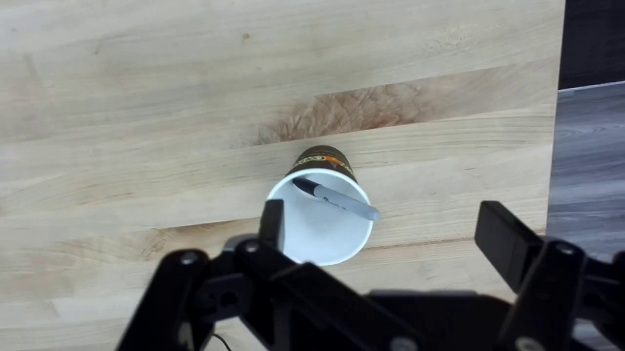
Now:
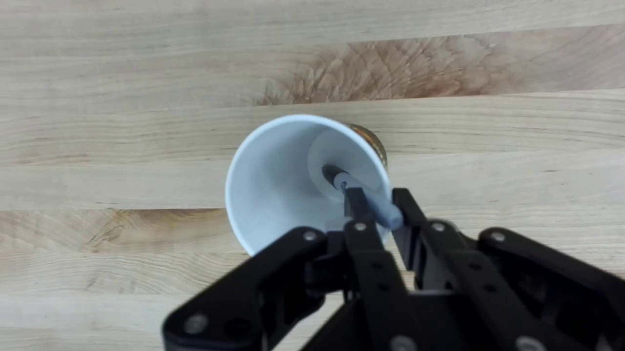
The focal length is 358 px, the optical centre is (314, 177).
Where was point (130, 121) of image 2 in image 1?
[160, 166]
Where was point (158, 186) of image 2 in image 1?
[188, 209]
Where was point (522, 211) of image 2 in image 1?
[453, 198]
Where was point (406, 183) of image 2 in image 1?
[369, 187]
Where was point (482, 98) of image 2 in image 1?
[416, 124]
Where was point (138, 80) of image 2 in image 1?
[162, 136]
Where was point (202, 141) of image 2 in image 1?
[217, 174]
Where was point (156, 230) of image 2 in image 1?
[191, 240]
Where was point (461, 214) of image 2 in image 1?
[411, 204]
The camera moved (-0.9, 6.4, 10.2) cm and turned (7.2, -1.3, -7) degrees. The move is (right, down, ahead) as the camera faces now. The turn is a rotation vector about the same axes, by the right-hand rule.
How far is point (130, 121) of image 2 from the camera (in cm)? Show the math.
Match in image 1: (160, 166)
Lens distortion: small
Corrected for the turn = (160, 166) rotated by (-7.2, 1.3, 7) degrees = (169, 193)
Shift in y = 193 - 121 = 72 px
Pixels from centre = 193 - 177 = 16 px
Depth = (focal length * move down - pixels from centre * move ahead) / shift = (358 * 6.4 - 16 * 10.2) / 72 = (2291.2 - 163.2) / 72 = 2128 / 72 = 29.6 cm
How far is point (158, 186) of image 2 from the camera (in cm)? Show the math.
Match in image 1: (188, 209)
Lens distortion: small
Corrected for the turn = (188, 209) rotated by (-7.2, 1.3, 7) degrees = (189, 239)
Shift in y = 239 - 186 = 53 px
Pixels from centre = 239 - 177 = 62 px
Depth = (focal length * move down - pixels from centre * move ahead) / shift = (358 * 6.4 - 62 * 10.2) / 53 = (2291.2 - 632.4) / 53 = 1658.8 / 53 = 31.3 cm
